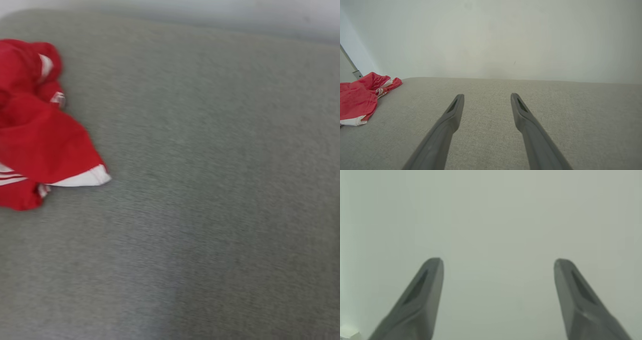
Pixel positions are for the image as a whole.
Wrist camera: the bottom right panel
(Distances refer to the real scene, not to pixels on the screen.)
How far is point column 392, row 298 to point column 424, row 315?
773 millimetres.

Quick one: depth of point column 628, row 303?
537 millimetres.

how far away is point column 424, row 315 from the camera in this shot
81 millimetres.

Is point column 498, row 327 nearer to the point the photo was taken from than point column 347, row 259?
Yep.

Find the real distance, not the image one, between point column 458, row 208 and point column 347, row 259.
433 millimetres.

